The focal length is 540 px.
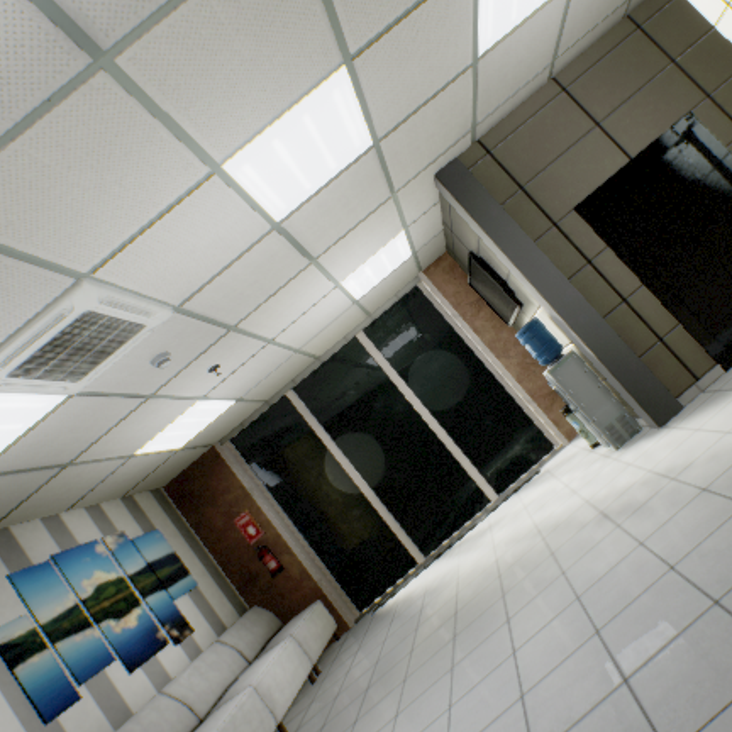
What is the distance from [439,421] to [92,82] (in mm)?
6416

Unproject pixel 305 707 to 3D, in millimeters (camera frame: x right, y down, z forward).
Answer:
(-585, 3553, 5912)

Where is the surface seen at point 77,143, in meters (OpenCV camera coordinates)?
(-1.27, -1.00, 2.56)

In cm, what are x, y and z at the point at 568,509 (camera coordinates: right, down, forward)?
(187, 130, 481)

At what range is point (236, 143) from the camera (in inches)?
126

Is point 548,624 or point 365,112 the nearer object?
point 548,624

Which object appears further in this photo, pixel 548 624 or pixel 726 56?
pixel 726 56

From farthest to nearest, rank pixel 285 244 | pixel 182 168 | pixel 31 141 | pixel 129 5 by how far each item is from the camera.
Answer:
pixel 285 244 → pixel 182 168 → pixel 31 141 → pixel 129 5

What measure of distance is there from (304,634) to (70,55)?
21.5 ft

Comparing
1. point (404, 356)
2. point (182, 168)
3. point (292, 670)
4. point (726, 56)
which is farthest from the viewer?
point (404, 356)

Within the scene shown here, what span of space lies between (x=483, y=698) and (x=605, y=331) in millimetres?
3315

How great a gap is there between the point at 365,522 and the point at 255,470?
1.84 metres

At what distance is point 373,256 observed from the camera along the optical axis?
244 inches

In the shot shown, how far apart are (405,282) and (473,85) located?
375 centimetres

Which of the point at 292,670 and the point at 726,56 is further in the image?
the point at 292,670

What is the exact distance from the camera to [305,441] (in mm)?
8386

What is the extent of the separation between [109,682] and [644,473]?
524 cm

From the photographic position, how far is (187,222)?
11.6ft

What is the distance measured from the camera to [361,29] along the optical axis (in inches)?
119

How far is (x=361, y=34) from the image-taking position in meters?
3.06

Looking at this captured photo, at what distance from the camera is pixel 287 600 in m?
8.07

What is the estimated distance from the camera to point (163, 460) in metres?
7.41

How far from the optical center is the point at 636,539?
322 centimetres
